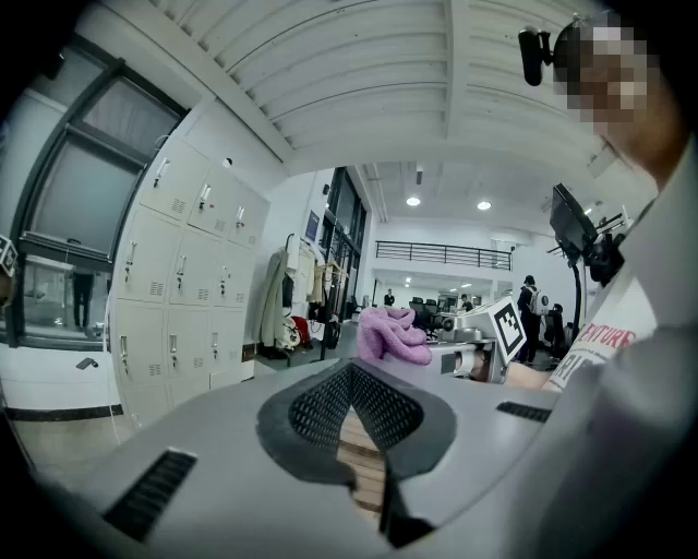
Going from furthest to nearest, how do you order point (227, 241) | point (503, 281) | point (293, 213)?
point (503, 281) → point (293, 213) → point (227, 241)

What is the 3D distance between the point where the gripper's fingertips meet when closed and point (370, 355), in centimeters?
3.8

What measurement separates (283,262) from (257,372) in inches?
52.23

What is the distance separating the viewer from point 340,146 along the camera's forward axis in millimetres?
1646

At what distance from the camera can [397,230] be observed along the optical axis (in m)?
6.697

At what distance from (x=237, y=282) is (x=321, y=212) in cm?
234.4

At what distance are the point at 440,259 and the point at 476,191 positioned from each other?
9.252 feet

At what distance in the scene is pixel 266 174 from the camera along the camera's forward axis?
67.20 inches

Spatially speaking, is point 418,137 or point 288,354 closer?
point 418,137

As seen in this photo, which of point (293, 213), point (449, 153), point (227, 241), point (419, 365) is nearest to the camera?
point (419, 365)

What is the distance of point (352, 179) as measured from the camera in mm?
5047

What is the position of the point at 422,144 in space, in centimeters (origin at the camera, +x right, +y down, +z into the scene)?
(73.7, -137.5, 133.0)

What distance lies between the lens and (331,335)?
9.144ft

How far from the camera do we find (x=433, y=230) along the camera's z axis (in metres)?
6.328

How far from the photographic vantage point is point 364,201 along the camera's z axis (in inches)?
234.28

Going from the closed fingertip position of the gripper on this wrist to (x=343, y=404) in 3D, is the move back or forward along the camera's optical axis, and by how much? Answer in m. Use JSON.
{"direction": "back", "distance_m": 0.021}

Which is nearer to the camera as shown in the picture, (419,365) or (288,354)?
(419,365)

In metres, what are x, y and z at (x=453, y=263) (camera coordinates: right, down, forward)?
(4.035, -0.604, 5.863)

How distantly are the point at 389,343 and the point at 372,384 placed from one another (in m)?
0.061

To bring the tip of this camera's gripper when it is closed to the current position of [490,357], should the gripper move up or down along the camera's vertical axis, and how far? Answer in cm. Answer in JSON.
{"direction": "down", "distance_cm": 2.9}

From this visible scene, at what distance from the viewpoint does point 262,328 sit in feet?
5.281

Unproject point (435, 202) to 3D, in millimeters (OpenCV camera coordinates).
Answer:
(3293, -2960, 5632)

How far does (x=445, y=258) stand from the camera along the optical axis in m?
5.977

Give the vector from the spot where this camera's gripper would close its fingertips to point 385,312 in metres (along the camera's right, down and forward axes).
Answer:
(0.026, -0.020, 0.047)

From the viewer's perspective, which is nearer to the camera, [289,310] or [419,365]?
[419,365]

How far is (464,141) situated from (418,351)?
204.6cm
